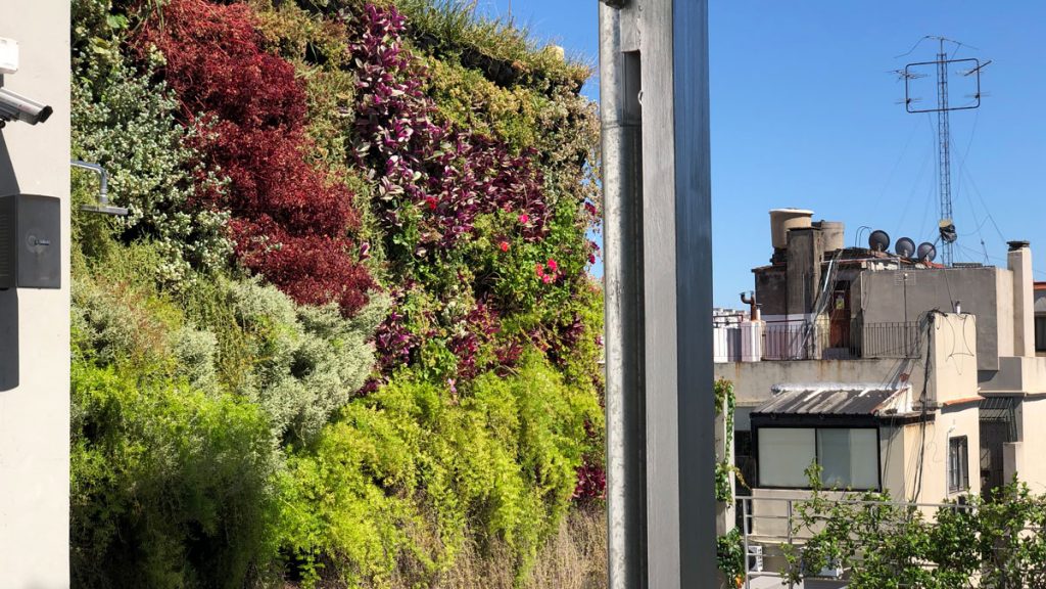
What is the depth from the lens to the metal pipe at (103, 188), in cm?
373.2
